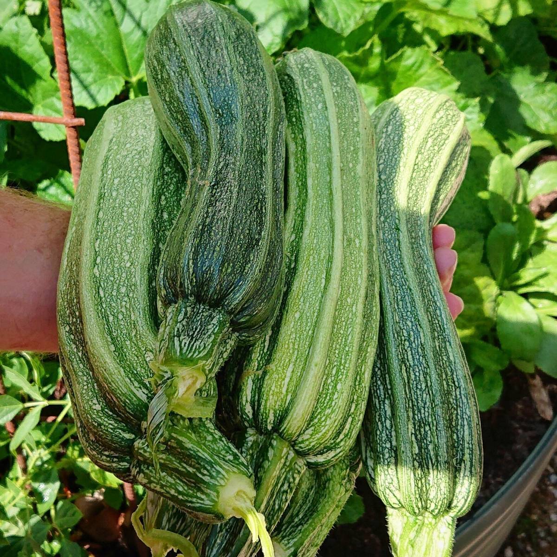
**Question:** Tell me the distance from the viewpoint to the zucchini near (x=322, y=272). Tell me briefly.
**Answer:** 430 millimetres from the camera.

